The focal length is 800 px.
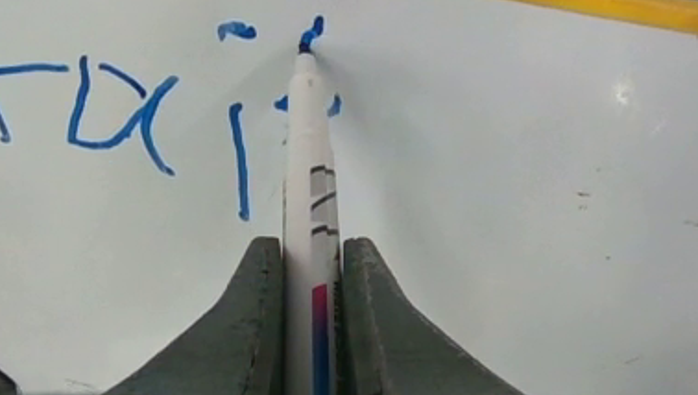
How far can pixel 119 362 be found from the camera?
10.47 inches

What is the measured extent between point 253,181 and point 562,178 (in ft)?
0.252

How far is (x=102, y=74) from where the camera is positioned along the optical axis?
0.639 ft

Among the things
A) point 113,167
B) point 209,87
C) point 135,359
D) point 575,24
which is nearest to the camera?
point 575,24

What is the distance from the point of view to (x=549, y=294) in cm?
21.0

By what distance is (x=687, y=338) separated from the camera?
0.692ft

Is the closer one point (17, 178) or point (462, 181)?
point (462, 181)

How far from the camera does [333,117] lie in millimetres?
190

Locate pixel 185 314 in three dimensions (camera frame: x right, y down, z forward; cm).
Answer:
(-5.0, 3.6, 24.4)

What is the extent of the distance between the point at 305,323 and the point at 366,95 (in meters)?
0.079

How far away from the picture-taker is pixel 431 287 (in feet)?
0.711

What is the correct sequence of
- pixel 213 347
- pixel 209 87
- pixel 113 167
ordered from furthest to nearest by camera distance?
pixel 113 167
pixel 209 87
pixel 213 347

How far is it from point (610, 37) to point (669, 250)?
5.9cm

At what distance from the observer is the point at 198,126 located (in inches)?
7.83

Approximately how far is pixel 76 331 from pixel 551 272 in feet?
0.502

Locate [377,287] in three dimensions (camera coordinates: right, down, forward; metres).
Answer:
(0.004, 0.013, 0.116)

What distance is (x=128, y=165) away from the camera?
0.211 meters

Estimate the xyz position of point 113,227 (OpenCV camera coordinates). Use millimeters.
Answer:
(-68, 9, 227)

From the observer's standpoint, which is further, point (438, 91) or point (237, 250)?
point (237, 250)

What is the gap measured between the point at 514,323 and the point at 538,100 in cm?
7.0

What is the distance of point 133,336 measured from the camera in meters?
0.256

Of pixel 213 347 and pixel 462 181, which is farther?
pixel 462 181

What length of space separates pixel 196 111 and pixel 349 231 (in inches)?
1.98
